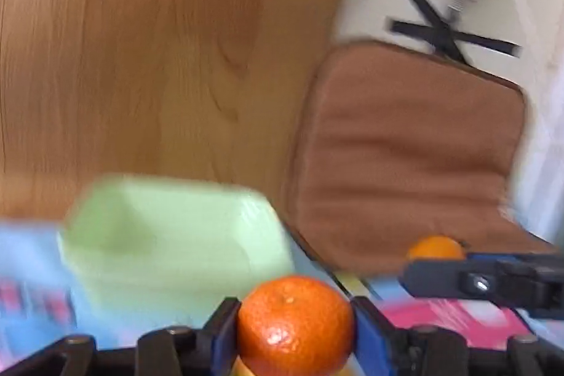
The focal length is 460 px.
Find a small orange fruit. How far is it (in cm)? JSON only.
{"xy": [295, 327], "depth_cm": 12.3}
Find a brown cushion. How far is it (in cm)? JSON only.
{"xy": [408, 141], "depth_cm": 57.5}
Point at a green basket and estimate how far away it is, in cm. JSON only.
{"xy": [162, 246], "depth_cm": 43.5}
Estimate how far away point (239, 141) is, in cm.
52.0
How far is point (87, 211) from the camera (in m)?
0.361
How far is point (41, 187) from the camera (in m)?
0.446
